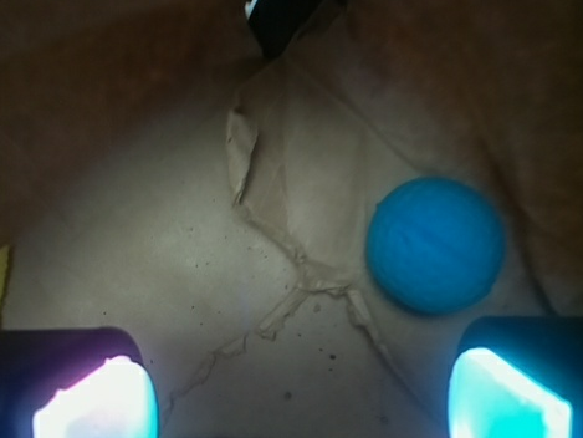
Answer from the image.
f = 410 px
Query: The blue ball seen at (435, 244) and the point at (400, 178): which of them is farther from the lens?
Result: the point at (400, 178)
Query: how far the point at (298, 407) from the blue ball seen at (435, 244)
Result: about 70 millimetres
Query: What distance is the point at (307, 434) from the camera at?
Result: about 133 millimetres
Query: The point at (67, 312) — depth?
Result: about 136 millimetres
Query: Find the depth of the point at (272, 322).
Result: about 140 millimetres
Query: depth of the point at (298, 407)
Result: about 136 millimetres
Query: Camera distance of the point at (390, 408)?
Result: about 136 millimetres
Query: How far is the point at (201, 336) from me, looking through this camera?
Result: about 138 millimetres
